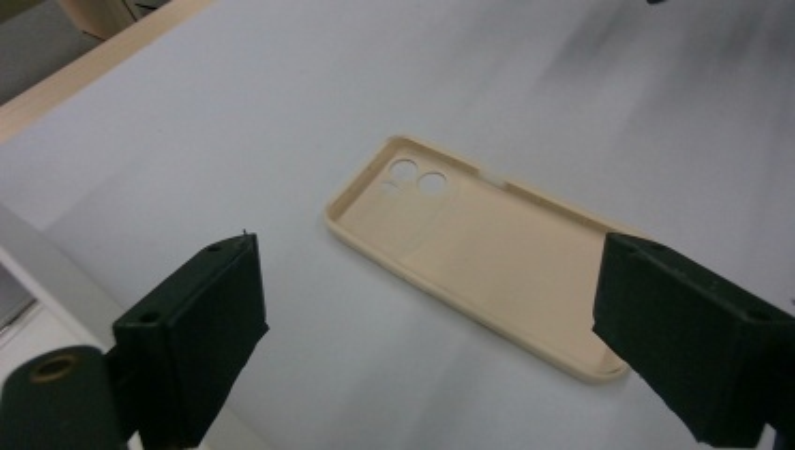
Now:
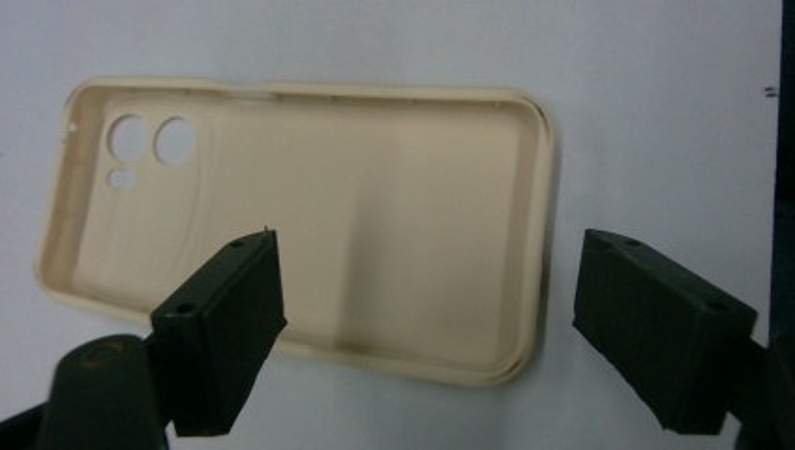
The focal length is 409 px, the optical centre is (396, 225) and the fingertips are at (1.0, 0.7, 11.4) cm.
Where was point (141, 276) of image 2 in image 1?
[380, 240]
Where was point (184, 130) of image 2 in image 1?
[440, 181]
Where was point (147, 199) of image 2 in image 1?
[400, 204]
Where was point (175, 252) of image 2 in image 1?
[407, 237]
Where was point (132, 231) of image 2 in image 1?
[384, 215]
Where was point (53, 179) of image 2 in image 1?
[355, 169]
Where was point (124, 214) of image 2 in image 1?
[382, 205]
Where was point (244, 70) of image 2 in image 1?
[492, 168]
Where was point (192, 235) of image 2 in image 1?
[421, 233]
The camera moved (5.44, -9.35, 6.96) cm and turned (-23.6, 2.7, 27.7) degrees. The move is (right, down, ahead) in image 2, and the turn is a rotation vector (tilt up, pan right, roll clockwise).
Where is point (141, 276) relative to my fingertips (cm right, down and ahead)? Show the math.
Match in image 1: (380, 240)
Lens distortion: small
With the camera's turn undone = (380, 240) rotated by (23.6, -2.7, -27.7) degrees = (326, 82)
Disparity in y = 82 - 276 = -194 px
Pixels from centre = 82 - 225 = -143 px
Depth = (focal length * move down - pixels from centre * move ahead) / disparity = (409 * (-9.35) - (-143) * 6.96) / (-194) = (-3824.15 - (-995.28)) / (-194) = -2828.87 / (-194) = 14.6 cm
Right of the camera ~ -9.3 cm
Down from the camera ~ 1.8 cm
Offset = (right, down, depth) - fingertips = (-9.3, 1.8, 14.6) - (1.0, 0.7, 11.4) = (-10.3, 1.1, 3.2) cm
Between the fingers? no
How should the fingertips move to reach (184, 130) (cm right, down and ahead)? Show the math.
Match in image 1: (440, 181)
Lens distortion: small
With the camera's turn undone = (440, 181) rotated by (23.6, -2.7, -27.7) degrees = (352, -15)
Disparity in x = 352 - 184 = 168 px
Pixels from centre = 352 - 396 = -44 px
Depth = (focal length * move right - pixels from centre * move ahead) / disparity = (409 * 5.44 - (-44) * 6.96) / 168 = (2224.96 - (-306.24)) / 168 = 2531.2 / 168 = 15.1 cm
Right of the camera = (x - centre x) * depth / focal length = (184 - 396) * 15.1 / 409 = -7.8 cm
Down from the camera = (y - centre y) * depth / focal length = (130 - 225) * 15.1 / 409 = -3.5 cm
Offset = (right, down, depth) - fingertips = (-7.8, -3.5, 15.1) - (1.0, 0.7, 11.4) = (-8.8, -4.2, 3.7) cm
Between the fingers? no
